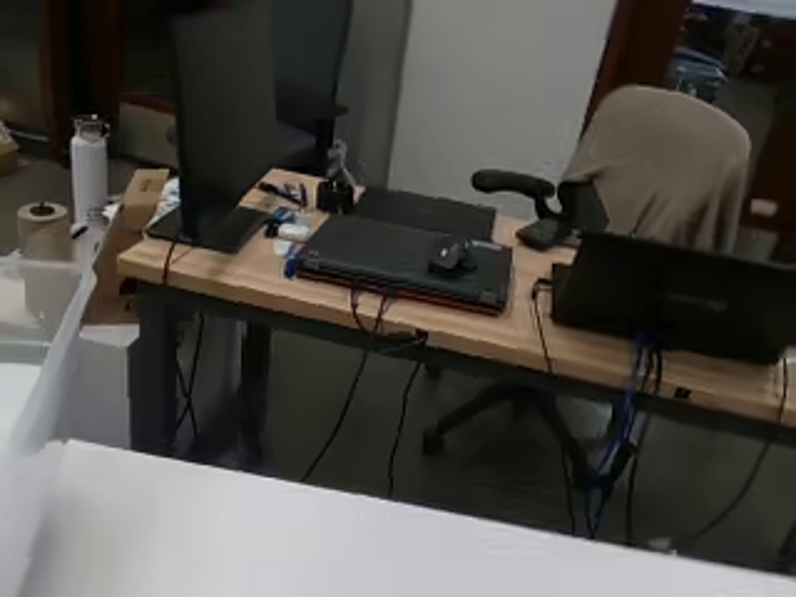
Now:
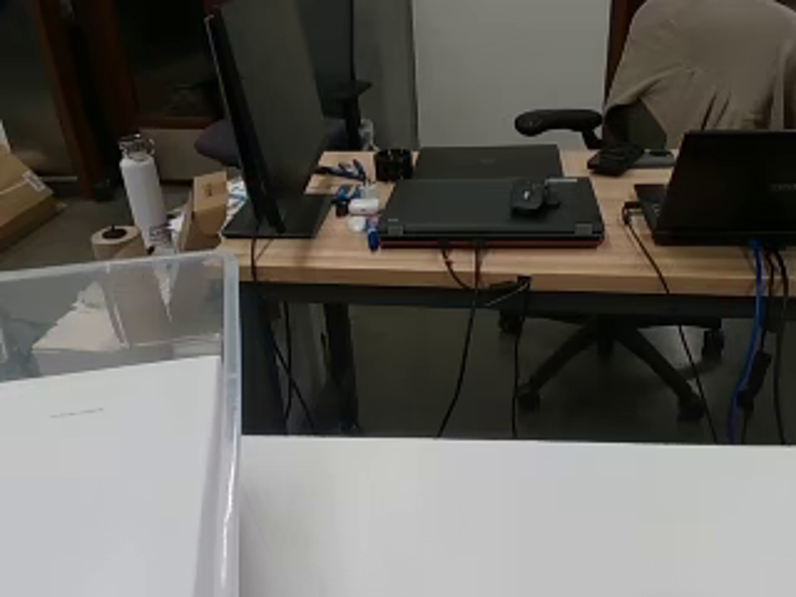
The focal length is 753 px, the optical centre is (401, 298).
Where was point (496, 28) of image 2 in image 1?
[481, 81]
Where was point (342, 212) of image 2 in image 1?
[271, 233]
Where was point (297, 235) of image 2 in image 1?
[219, 247]
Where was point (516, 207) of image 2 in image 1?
[432, 263]
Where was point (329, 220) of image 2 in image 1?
[256, 238]
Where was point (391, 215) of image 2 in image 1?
[314, 247]
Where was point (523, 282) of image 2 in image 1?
[420, 336]
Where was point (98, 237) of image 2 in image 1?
[25, 211]
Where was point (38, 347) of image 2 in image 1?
out of view
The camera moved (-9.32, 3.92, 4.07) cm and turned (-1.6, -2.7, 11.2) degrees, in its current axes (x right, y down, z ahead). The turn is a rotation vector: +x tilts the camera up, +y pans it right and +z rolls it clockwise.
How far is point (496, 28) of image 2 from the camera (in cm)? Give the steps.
In image 1: (481, 81)
Lens distortion: small
Corrected for the turn = (481, 81) rotated by (1.6, 2.7, -11.2) degrees = (471, 42)
Disparity in x = 471 − 496 = -25 px
Pixels from centre = 471 − 401 = 70 px
Depth = (focal length × move right − pixels from centre × move ahead) ÷ disparity = (753 × (-9.32) − 70 × 4.07) ÷ (-25) = (-7017.96 − 284.9) ÷ (-25) = -7302.86 ÷ (-25) = 292.1 cm
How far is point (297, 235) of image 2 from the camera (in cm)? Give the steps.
In image 1: (219, 247)
Lens distortion: small
Corrected for the turn = (219, 247) rotated by (1.6, 2.7, -11.2) degrees = (247, 259)
Disparity in x = 247 − 297 = -50 px
Pixels from centre = 247 − 401 = -154 px
Depth = (focal length × move right − pixels from centre × move ahead) ÷ disparity = (753 × (-9.32) − (-154) × 4.07) ÷ (-50) = (-7017.96 − (-626.78)) ÷ (-50) = -6391.18 ÷ (-50) = 127.8 cm
